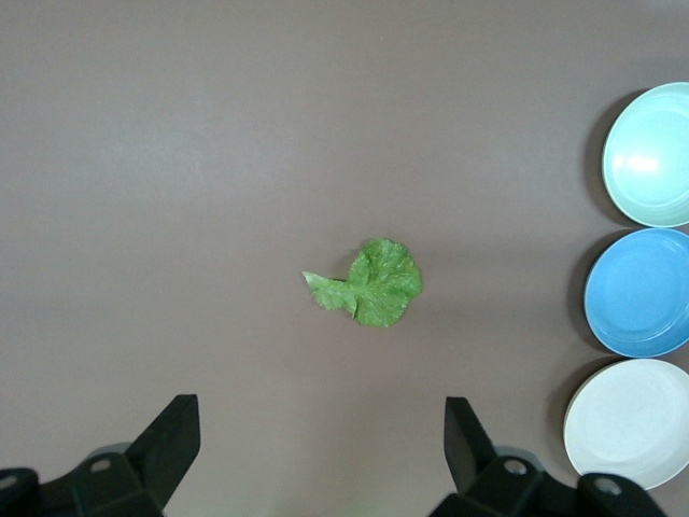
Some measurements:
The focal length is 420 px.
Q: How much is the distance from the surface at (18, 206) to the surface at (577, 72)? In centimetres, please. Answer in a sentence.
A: The surface at (18, 206) and the surface at (577, 72) are 80.1 centimeters apart.
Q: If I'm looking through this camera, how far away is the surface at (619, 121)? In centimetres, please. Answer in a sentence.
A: The distance from the camera to the surface at (619, 121) is 57.4 centimeters.
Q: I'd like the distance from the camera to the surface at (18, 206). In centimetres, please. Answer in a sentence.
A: The surface at (18, 206) sits 57.3 centimeters from the camera.
